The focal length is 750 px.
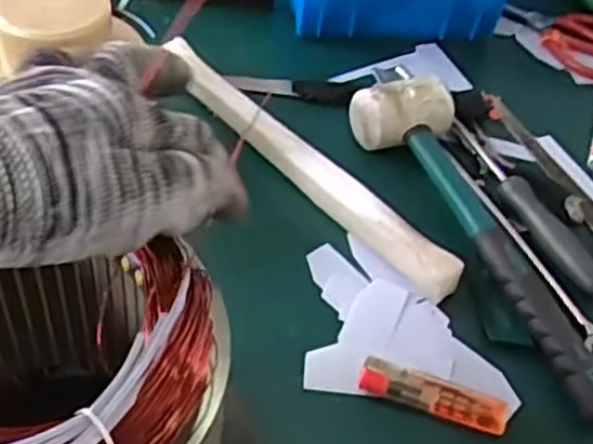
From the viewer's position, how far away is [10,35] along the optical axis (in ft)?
1.476

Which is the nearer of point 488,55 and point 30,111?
point 30,111

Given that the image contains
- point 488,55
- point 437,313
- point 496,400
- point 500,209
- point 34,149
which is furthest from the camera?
point 488,55

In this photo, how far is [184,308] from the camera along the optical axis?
0.877 ft

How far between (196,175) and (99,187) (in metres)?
0.037

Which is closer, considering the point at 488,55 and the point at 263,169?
the point at 263,169

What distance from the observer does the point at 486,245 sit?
50.6 centimetres

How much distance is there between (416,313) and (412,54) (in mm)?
275

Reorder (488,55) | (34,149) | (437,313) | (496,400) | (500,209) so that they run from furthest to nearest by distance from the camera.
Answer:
(488,55) → (500,209) → (437,313) → (496,400) → (34,149)

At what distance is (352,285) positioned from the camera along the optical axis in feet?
1.619

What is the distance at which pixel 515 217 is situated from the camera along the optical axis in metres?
0.537

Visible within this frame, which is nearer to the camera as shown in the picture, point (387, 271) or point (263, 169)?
point (387, 271)

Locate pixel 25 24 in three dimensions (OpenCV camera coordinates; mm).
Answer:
(-163, -119, 451)

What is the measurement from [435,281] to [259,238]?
123 mm

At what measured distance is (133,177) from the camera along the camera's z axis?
20.8 centimetres

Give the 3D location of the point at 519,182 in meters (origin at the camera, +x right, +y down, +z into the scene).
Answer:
(0.161, -0.029, 0.551)

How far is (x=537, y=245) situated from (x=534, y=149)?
0.109 metres

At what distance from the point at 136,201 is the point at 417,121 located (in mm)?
388

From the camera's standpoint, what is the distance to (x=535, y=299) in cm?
47.8

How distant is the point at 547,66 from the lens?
2.217 ft

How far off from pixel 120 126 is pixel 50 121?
0.025 metres

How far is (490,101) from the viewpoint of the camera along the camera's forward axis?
0.635 meters

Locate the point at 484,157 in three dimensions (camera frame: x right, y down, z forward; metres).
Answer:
(0.142, -0.049, 0.579)
